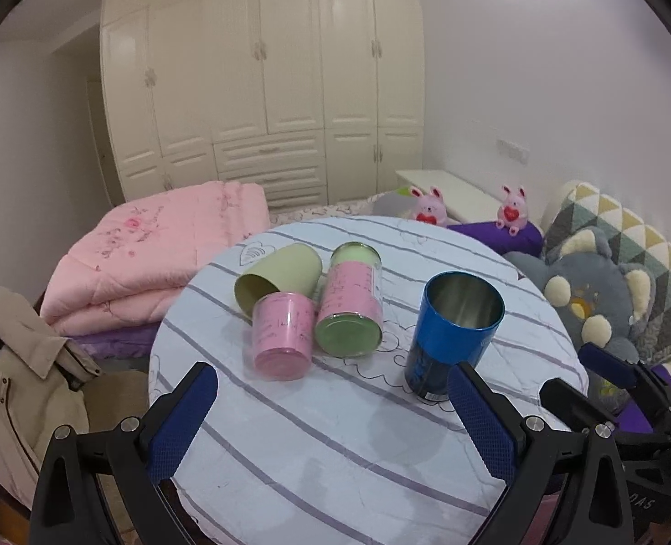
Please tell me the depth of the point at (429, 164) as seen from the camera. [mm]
around 1998 mm

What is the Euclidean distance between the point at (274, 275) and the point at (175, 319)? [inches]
around 6.7 in

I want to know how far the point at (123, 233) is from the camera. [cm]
around 91.6 cm

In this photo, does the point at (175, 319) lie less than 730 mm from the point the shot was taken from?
yes

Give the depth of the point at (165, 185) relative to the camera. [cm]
around 174.1 cm

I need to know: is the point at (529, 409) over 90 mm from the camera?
yes

